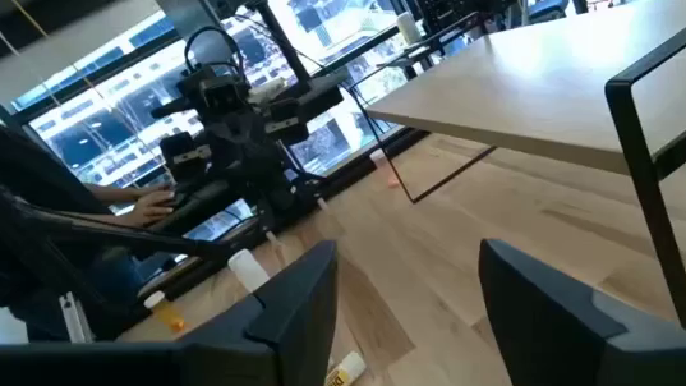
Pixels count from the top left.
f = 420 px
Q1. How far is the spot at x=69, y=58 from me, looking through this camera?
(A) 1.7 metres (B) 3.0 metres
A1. B

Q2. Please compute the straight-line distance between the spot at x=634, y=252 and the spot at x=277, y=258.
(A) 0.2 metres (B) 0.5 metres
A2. B

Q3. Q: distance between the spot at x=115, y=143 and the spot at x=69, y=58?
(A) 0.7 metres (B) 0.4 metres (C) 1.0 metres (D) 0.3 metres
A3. A

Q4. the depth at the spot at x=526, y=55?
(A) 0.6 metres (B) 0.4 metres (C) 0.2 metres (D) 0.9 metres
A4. B

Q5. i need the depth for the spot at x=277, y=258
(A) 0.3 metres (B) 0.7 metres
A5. B

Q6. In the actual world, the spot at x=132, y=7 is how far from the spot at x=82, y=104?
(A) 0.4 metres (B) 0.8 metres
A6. B

